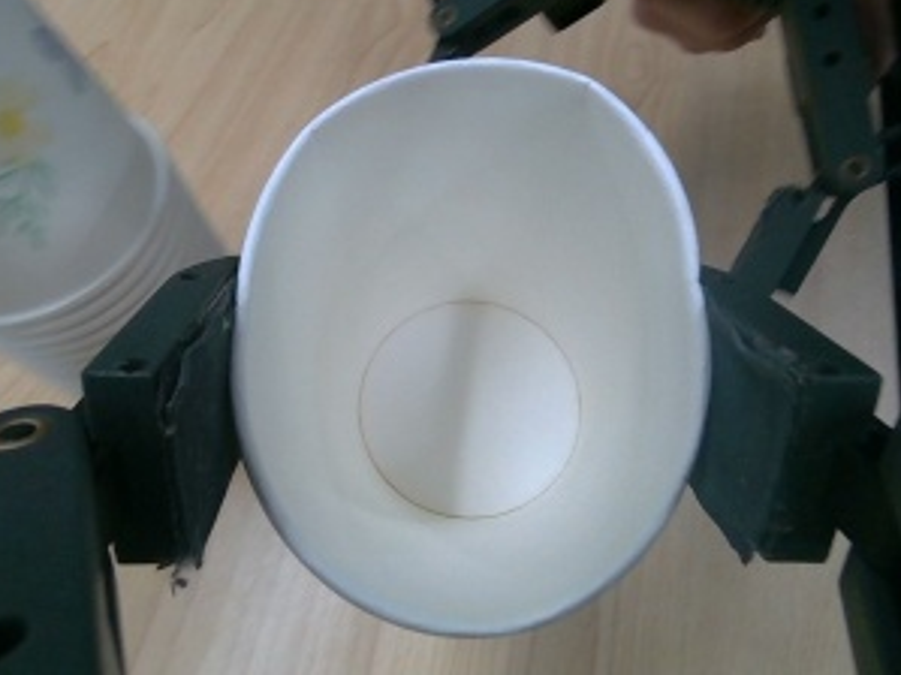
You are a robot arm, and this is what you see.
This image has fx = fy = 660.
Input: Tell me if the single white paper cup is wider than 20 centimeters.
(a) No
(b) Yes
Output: (a)
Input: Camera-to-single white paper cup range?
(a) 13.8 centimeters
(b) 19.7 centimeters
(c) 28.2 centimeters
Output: (a)
